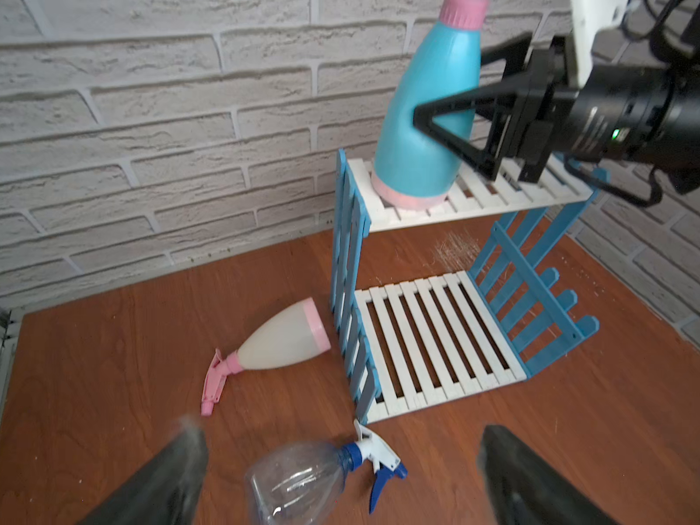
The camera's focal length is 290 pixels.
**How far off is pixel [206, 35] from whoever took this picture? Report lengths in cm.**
39.3 centimeters.

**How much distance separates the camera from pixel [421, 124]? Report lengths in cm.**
24.2 centimeters.

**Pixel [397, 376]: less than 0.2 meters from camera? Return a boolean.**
False

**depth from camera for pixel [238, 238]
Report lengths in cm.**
63.1 centimeters.

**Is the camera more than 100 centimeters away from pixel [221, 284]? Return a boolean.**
False

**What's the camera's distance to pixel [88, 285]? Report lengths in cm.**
54.6 centimeters.

